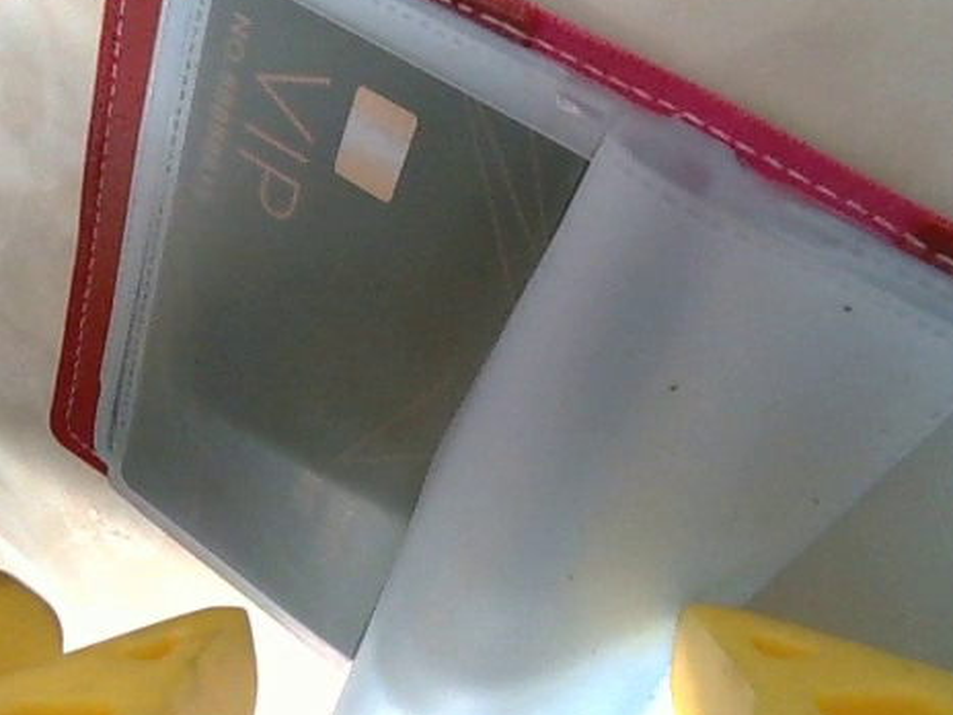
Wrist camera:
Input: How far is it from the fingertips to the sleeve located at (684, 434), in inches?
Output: 1.4
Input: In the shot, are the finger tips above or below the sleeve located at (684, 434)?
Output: below
